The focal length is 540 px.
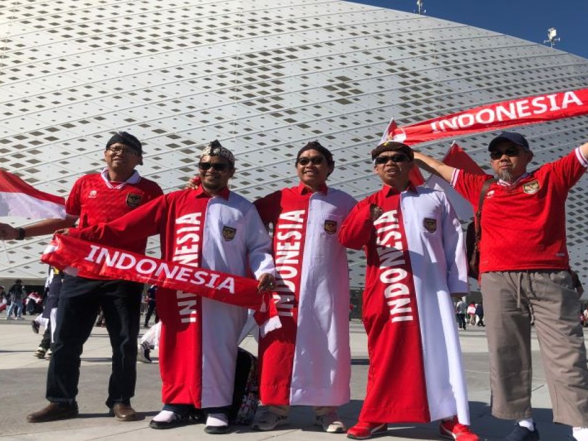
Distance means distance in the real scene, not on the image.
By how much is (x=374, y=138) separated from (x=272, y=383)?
2416cm

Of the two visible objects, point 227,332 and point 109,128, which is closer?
point 227,332

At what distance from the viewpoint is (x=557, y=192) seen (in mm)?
2278

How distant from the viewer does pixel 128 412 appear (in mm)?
2662

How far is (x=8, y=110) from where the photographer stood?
24853 mm

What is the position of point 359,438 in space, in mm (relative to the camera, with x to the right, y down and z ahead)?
(283, 941, 2308)

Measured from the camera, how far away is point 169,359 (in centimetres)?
264

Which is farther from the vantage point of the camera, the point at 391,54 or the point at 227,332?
the point at 391,54

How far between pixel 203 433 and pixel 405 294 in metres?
1.11

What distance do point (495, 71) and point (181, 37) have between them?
16885 millimetres

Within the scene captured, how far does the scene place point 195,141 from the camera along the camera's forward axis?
24.8 metres

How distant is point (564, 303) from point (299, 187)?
135 centimetres

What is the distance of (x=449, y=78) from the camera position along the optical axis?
28.1 m

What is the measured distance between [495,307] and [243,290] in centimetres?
115

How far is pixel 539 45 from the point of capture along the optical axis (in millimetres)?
31903

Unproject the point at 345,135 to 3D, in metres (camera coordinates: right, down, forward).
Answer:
(2.46, -4.07, 25.67)

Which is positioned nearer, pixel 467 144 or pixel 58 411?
pixel 58 411

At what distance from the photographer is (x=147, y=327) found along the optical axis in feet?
38.1

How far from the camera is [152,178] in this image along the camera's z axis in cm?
2361

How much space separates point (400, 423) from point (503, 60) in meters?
31.3

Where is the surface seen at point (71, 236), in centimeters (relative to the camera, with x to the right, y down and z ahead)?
(-112, 8, 282)
